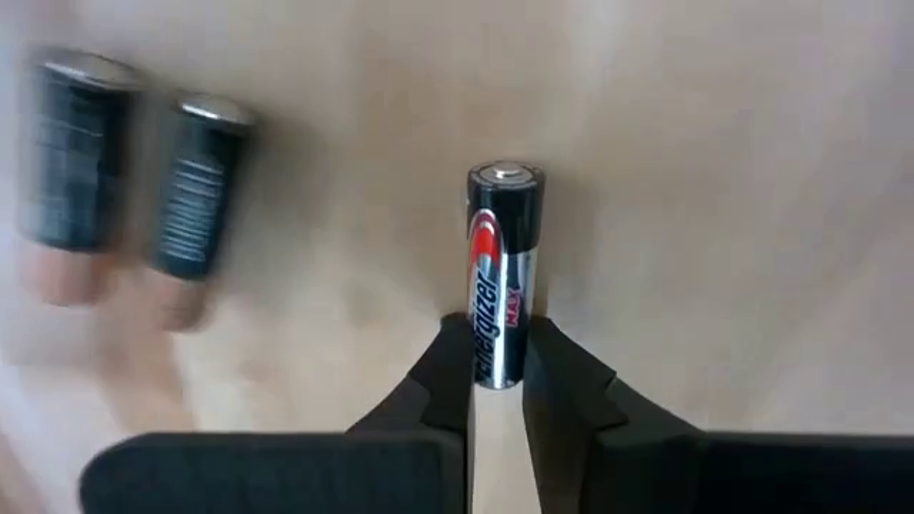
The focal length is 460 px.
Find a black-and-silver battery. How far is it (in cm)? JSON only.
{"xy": [503, 271], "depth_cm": 8.9}
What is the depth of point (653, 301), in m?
0.112
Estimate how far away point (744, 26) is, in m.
0.079
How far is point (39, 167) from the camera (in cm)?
9.1
